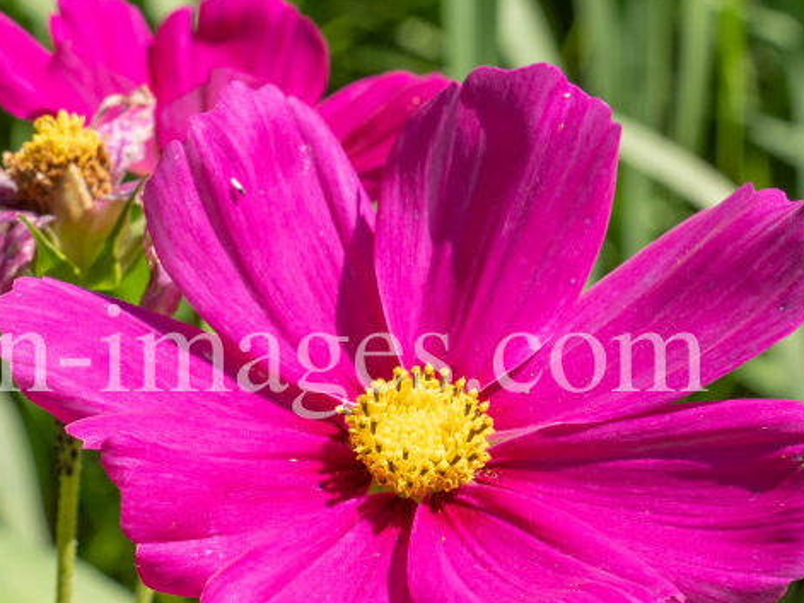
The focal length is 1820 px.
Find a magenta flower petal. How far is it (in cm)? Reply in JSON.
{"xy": [693, 496], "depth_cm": 16.4}
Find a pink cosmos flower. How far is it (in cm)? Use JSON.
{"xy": [465, 393], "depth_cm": 17.9}
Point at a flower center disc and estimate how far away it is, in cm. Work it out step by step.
Pixel: (419, 433)
Edge pixels: (345, 419), (489, 446)
Span in pixels = √((489 - 345)² + (446 - 419)²) = 147 px
Actual span ≈ 1.4 cm
Depth = focal length · actual span / span in pixels = 1820 · 1.4 / 147 = 17.3 cm
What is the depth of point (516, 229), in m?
0.174
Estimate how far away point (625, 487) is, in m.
0.169
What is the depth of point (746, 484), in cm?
16.0
